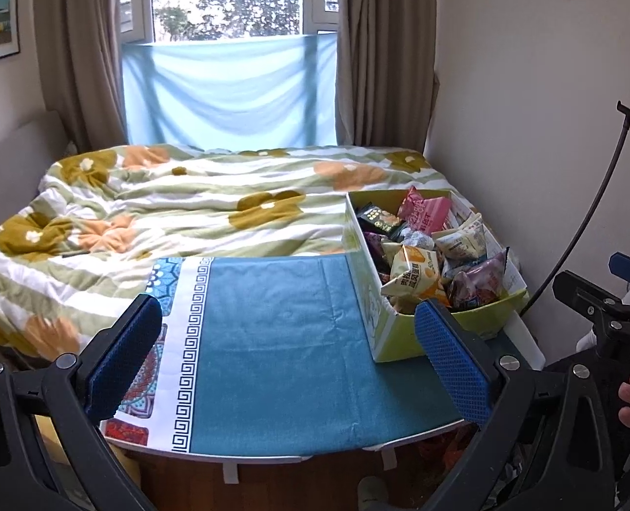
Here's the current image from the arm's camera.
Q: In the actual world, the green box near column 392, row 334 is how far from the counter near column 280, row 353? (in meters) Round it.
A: 0.18 m
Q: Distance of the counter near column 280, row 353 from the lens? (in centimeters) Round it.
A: 47 cm
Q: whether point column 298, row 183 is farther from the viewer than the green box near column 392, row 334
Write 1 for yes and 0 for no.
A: 1
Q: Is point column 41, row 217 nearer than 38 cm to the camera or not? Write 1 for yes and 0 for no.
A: 0
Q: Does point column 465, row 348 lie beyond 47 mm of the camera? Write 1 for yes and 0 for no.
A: 1
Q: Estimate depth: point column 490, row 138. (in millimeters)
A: 1093 mm
